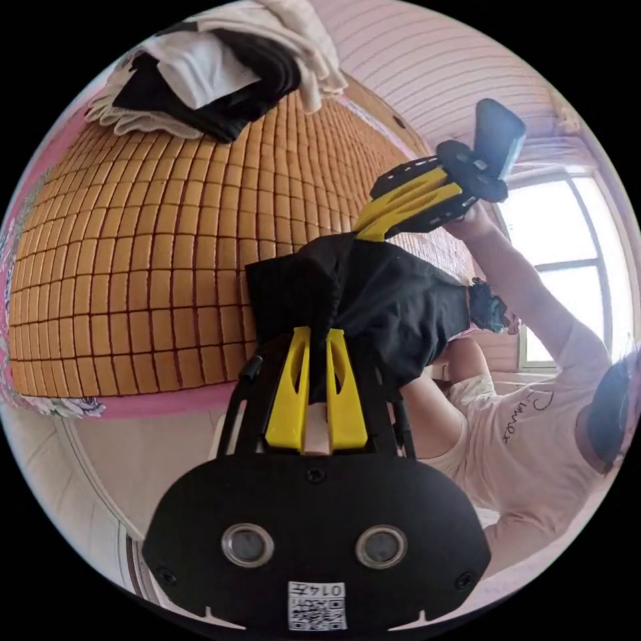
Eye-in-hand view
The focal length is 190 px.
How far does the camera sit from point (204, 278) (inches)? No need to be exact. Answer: Around 6 inches.
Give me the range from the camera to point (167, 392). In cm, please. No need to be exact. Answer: Maybe 14 centimetres.
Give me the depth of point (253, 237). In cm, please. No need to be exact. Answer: About 20 centimetres.
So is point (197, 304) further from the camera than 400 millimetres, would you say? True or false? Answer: false
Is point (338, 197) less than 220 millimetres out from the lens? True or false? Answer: false
